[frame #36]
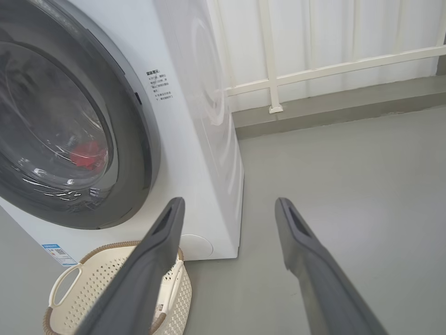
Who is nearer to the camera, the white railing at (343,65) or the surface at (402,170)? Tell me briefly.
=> The surface at (402,170), it seems.
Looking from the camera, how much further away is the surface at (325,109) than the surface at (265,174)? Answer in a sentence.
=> The surface at (325,109) is 19 centimeters farther back.
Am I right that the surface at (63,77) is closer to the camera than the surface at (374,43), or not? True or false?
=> true
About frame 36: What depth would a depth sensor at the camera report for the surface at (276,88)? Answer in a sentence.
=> The surface at (276,88) sits about 118 centimeters away.
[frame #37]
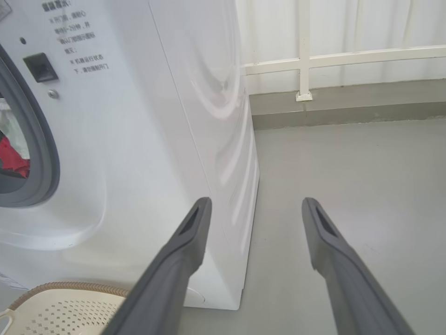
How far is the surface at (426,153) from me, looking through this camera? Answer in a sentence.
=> That's 66 centimeters.
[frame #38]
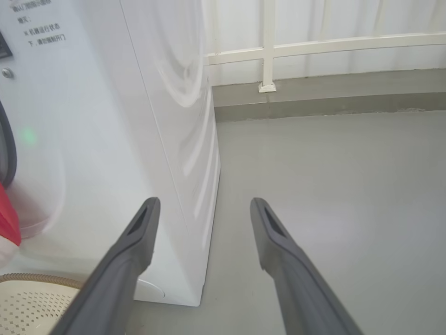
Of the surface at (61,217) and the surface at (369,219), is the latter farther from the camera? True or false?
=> true
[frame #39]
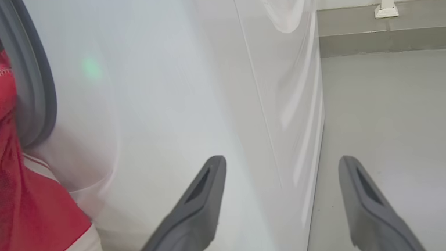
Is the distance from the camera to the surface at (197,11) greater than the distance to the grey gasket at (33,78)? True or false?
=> false
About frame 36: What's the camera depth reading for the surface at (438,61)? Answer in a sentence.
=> The camera is 105 centimeters from the surface at (438,61).
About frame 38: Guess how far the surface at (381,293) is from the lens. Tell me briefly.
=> 43 centimeters.
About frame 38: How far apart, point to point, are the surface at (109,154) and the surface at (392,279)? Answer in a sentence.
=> My estimate is 54 centimeters.
